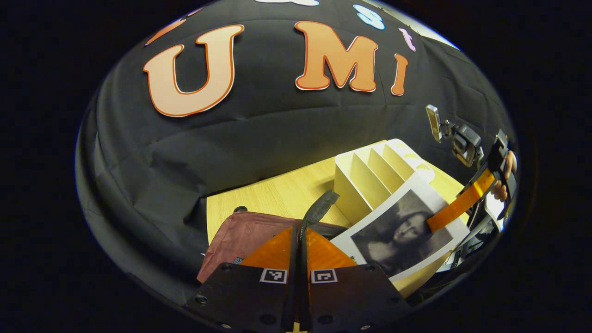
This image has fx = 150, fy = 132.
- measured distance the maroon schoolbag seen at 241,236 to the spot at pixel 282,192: 11.4 inches
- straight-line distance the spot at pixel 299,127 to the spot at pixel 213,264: 21.3 inches
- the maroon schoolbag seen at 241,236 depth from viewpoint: 13.1 inches
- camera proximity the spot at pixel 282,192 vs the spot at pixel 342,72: The spot at pixel 342,72
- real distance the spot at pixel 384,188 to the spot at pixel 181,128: 24.8 inches
